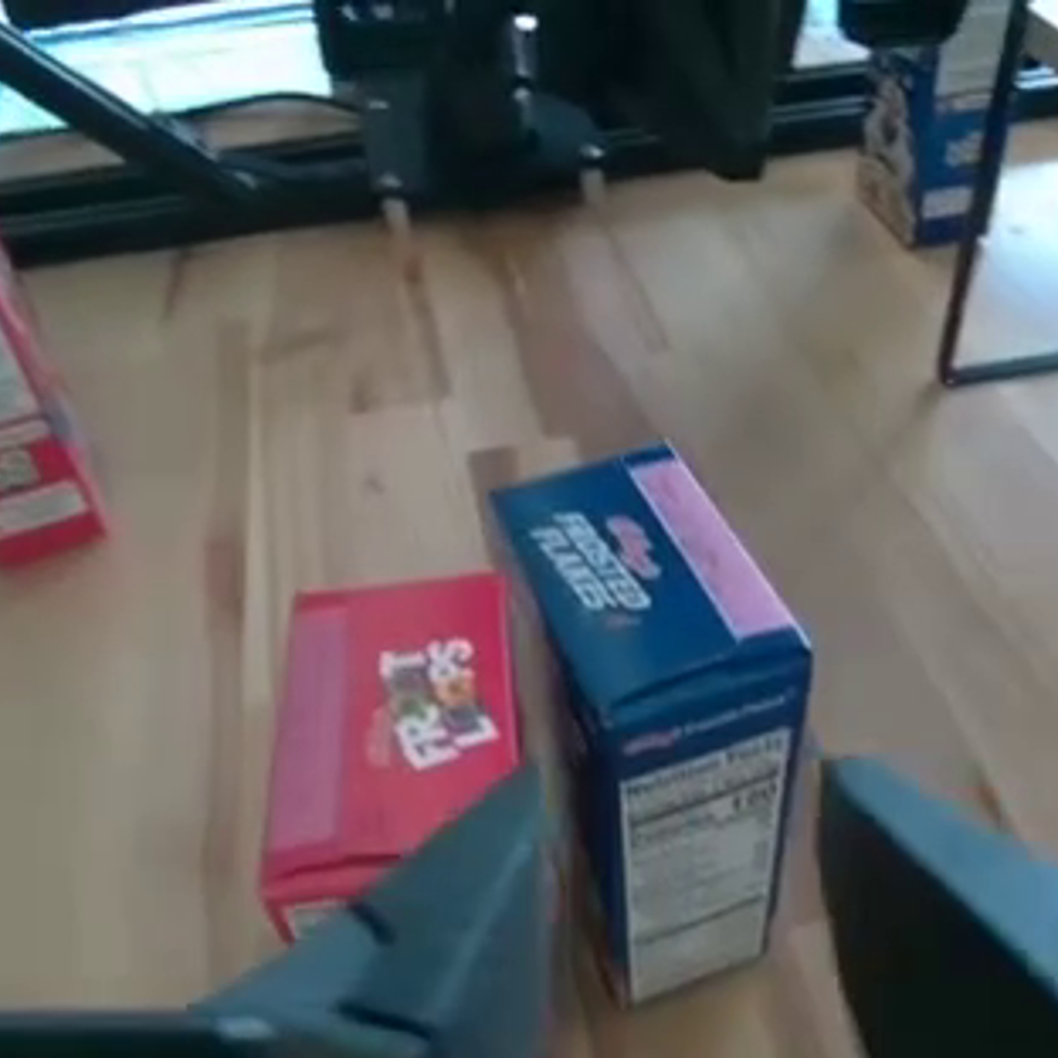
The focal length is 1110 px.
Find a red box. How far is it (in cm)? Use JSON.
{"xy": [398, 734], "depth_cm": 19.5}
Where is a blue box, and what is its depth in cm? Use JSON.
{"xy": [676, 639], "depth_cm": 20.7}
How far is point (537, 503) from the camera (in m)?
0.235
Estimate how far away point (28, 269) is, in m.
0.581
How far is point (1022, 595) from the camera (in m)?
0.376
